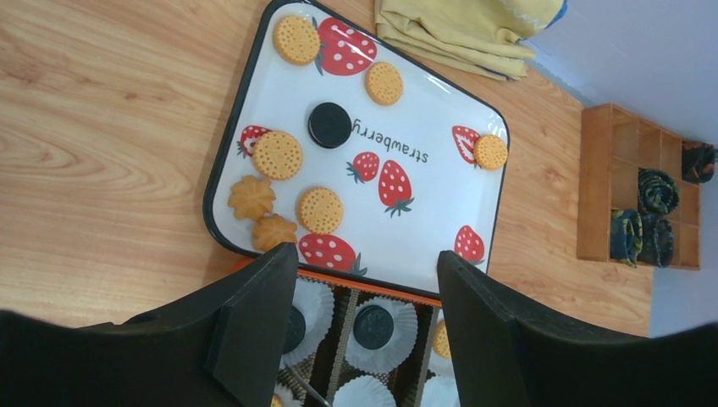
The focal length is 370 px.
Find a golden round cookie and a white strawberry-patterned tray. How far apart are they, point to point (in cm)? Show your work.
Golden round cookie: pixel (278, 157), depth ≈ 35.1 cm
White strawberry-patterned tray: pixel (402, 173), depth ≈ 43.6 cm
Gap across the image ≈ 12.8 cm
Depth gap = 43.6 - 35.1 = 8.5 cm
Straight-line distance = √(gap across the image² + depth gap²) = √(12.8² + 8.5²) = 15.4 cm
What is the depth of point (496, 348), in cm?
7.9
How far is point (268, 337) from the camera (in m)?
0.111
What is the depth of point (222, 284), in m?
0.098
